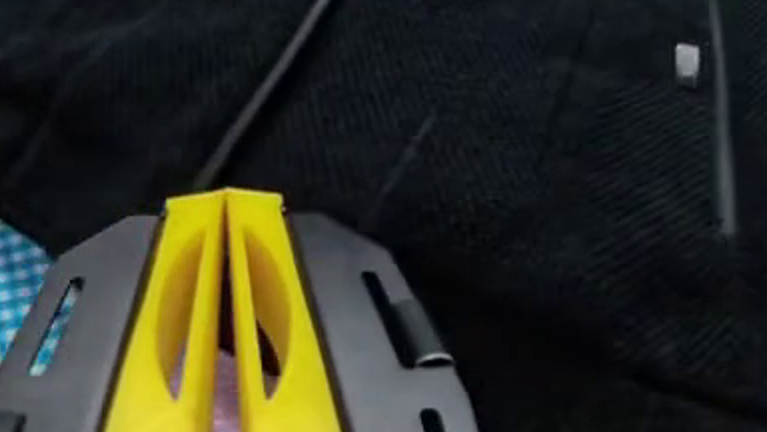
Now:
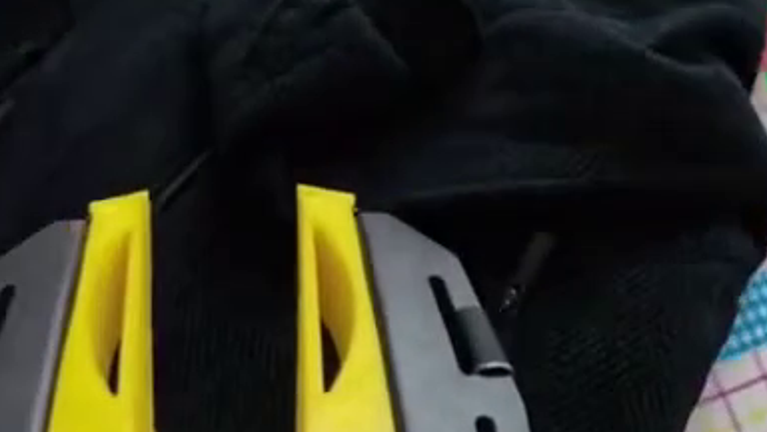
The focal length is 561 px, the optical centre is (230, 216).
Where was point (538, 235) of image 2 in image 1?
out of view
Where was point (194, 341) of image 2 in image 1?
[470, 5]
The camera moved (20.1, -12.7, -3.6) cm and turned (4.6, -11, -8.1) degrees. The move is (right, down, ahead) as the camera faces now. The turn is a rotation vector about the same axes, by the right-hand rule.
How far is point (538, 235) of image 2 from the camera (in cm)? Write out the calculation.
Same point in image 1: out of view, so can't triangulate
Estimated depth ≈ 24.7 cm
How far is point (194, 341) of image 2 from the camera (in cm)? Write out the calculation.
Same point in image 1: (470, 5)
Lens distortion: too large to triangulate
Estimated depth ≈ 27.5 cm
